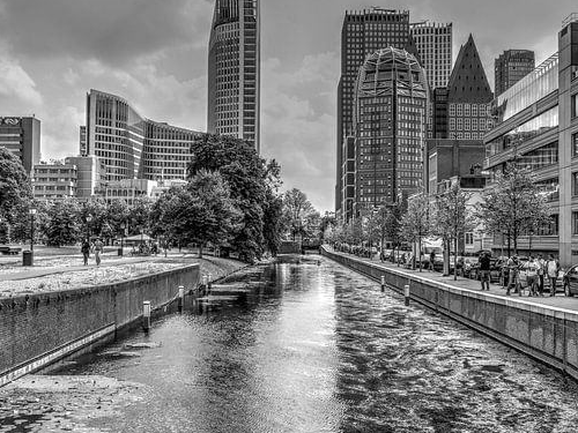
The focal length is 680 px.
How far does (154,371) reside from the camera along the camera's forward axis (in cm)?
2075

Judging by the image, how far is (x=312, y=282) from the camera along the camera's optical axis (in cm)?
6188

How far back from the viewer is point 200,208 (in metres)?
66.7

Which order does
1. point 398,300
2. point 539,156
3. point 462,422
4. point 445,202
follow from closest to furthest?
point 462,422
point 398,300
point 445,202
point 539,156

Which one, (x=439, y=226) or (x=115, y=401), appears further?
(x=439, y=226)

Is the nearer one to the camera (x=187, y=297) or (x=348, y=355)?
(x=348, y=355)

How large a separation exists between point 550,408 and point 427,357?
23.4 ft

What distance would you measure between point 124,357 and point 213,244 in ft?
163

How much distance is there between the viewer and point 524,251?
71.1 m

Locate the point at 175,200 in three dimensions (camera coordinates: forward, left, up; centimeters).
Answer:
(7024, 1158, 165)

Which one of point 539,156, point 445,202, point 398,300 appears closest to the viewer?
point 398,300

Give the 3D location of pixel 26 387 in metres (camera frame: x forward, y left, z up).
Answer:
(18.50, 6.97, -4.55)

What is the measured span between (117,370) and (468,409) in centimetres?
1092

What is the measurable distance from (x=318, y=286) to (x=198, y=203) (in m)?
17.1

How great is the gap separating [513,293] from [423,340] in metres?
6.47

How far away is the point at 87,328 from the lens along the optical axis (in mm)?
26272

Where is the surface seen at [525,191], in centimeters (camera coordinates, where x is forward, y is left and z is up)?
(3927, -1396, 150)

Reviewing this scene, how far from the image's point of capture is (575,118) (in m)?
57.3

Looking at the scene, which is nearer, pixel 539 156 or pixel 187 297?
pixel 187 297

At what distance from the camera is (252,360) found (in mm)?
22250

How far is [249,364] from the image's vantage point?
21.6m

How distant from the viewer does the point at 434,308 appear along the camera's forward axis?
1494 inches

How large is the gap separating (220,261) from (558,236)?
1382 inches
